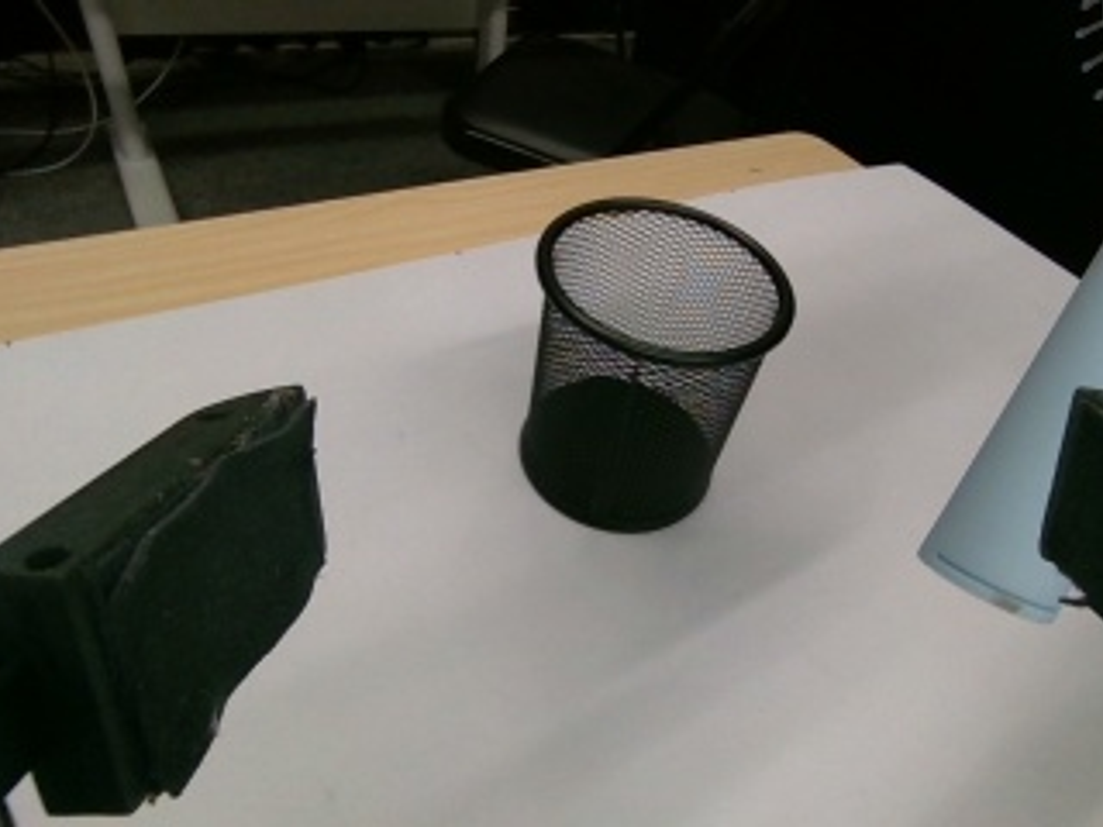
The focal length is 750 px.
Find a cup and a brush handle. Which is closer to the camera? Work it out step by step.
Cup: at (656, 363), depth ≈ 23.0 cm
Brush handle: at (1094, 346), depth ≈ 15.2 cm
Comparison: 15.2 < 23.0
Closer: brush handle
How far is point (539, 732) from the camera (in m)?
0.238
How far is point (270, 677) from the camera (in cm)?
23.3
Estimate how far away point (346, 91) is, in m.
1.847
